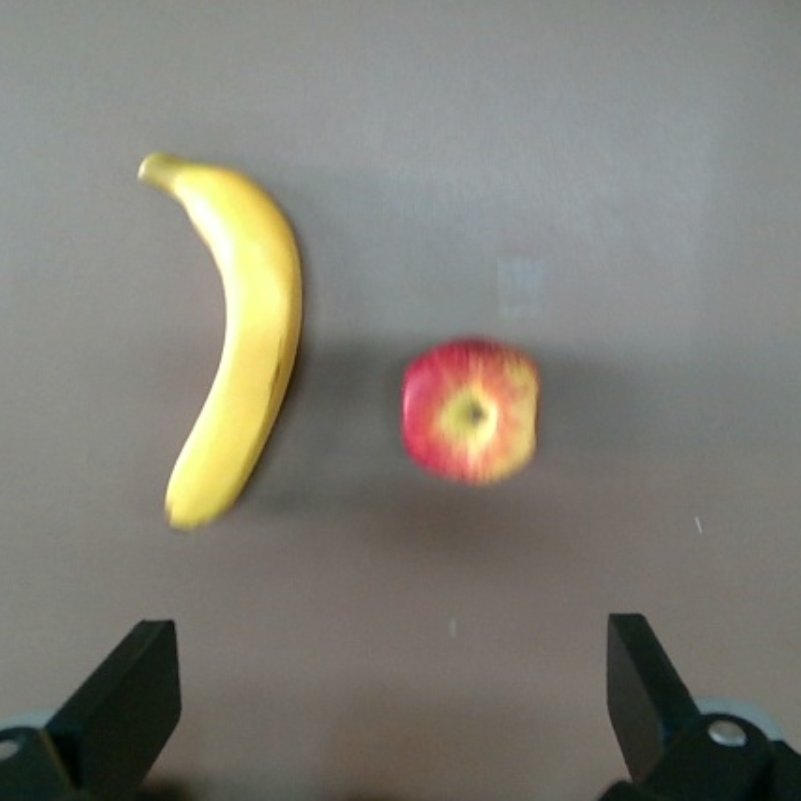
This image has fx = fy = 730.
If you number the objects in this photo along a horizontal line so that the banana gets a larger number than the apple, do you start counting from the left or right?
right
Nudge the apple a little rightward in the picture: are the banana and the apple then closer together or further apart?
further apart
